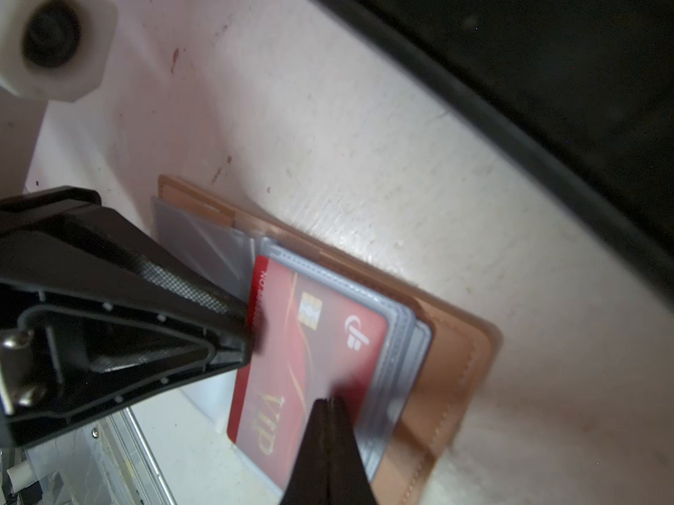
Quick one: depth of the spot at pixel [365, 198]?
89 millimeters.

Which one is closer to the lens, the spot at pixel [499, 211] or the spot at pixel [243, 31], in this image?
The spot at pixel [499, 211].

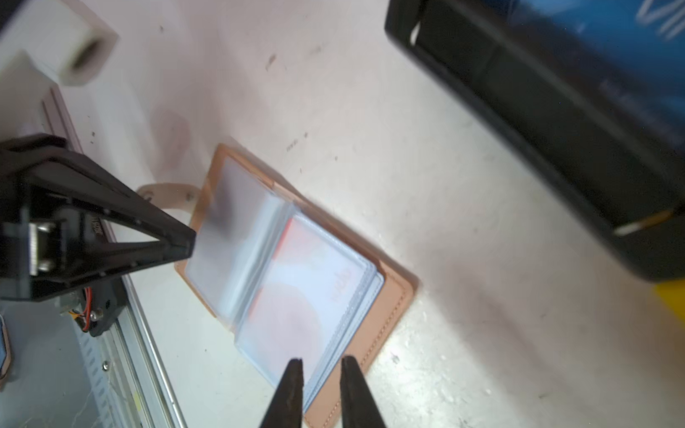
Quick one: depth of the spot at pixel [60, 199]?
127 millimeters.

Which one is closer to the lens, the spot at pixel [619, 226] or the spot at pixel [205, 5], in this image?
The spot at pixel [619, 226].

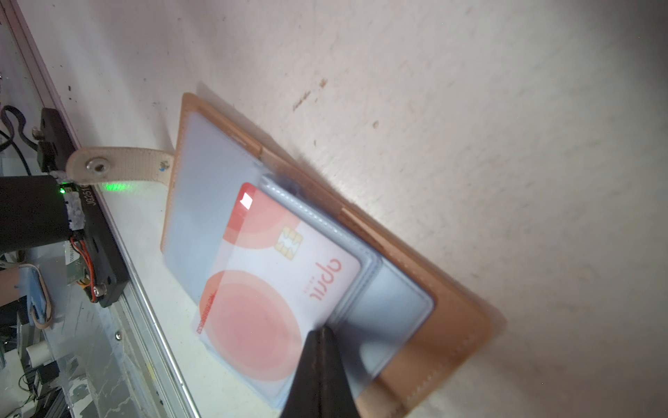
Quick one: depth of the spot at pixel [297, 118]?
93 millimeters.

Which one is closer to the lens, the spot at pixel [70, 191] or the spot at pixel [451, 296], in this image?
The spot at pixel [451, 296].

